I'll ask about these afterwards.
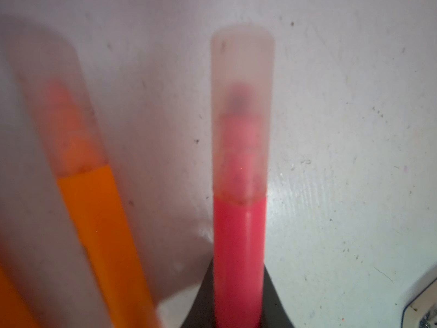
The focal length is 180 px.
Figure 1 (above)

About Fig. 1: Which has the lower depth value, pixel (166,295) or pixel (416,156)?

pixel (166,295)

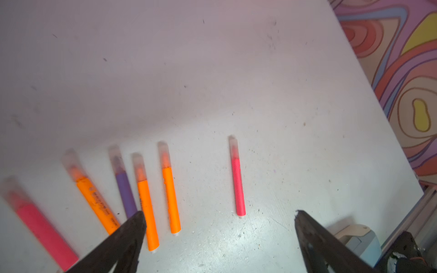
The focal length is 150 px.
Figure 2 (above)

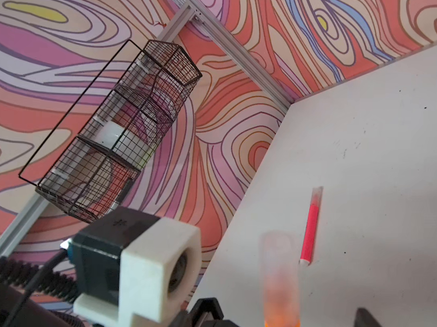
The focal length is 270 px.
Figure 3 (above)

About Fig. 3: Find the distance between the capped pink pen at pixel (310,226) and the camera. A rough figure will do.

17 inches

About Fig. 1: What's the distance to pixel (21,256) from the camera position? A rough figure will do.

3 inches

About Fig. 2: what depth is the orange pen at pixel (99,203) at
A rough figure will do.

8 inches

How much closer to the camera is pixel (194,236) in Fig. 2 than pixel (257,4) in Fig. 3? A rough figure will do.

16 inches

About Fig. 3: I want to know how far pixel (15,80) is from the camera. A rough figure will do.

25 inches

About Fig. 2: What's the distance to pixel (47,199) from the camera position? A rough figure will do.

8 inches

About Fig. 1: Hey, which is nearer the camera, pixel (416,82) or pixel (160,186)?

pixel (160,186)

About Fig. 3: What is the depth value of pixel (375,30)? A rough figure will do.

20 inches

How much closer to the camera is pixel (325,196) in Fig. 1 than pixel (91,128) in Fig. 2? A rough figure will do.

5 inches

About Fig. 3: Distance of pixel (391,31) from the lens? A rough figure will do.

19 inches

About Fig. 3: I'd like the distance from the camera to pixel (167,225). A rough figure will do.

5 inches

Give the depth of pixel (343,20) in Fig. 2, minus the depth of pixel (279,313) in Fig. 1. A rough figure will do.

19 inches

